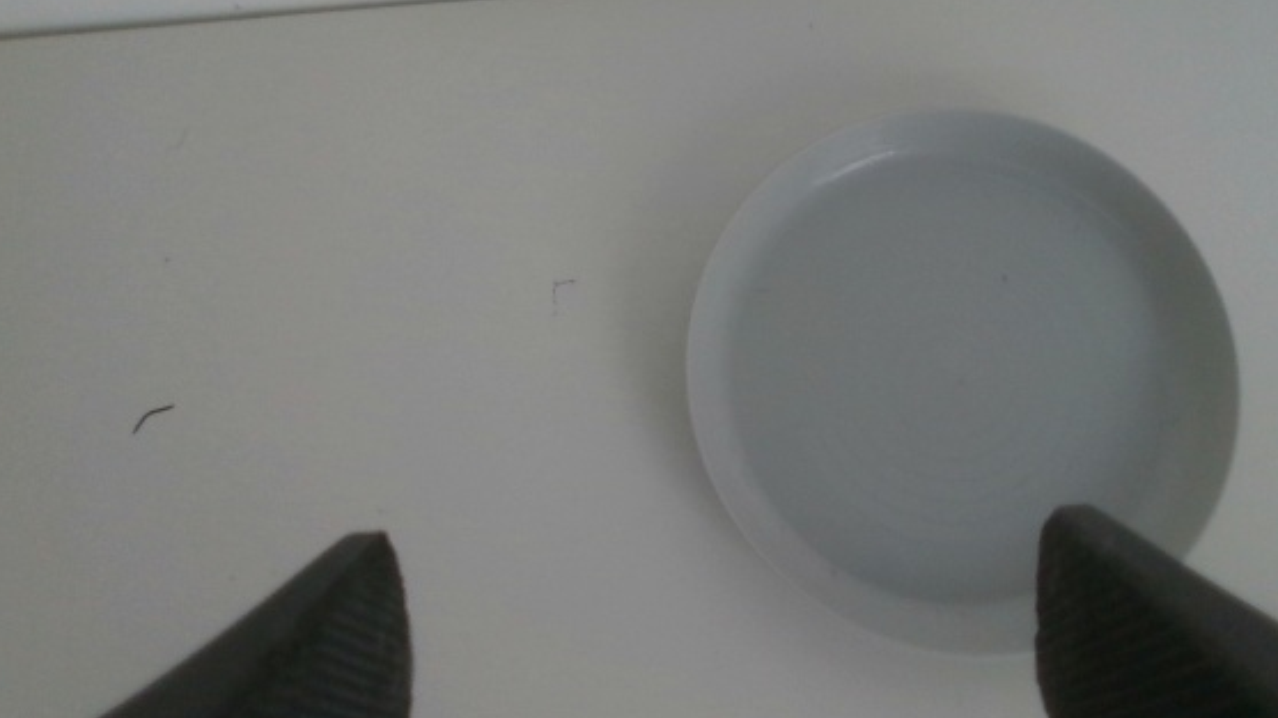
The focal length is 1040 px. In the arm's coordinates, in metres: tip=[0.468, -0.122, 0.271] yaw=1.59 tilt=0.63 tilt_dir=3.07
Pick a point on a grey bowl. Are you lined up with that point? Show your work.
Grey bowl: pixel (967, 372)
Going straight down, the gripper lands at: (676, 608)
Offset right in the image ≈ 0.107 m
Offset up in the image ≈ 0.079 m
Image right, in the arm's axes = (cos(yaw), sin(yaw)) = (cos(1.59), sin(1.59)) = (-0.019, 1.000)
Image up, in the arm's axes = (-sin(yaw), cos(yaw)) = (-1.000, -0.019)
Move = offset right * image right + offset up * image up = 0.107 * (-0.019, 1.000) + 0.079 * (-1.000, -0.019) = (-0.081, 0.105) m
Target = tip + move = (0.468, -0.122) + (-0.081, 0.105) = (0.387, -0.017) m
Length of the move = sqrt((-0.081)^2 + 0.105^2) = 0.133 m
Lined up (within 0.02 m)? 0.133 >= 0.02, so no
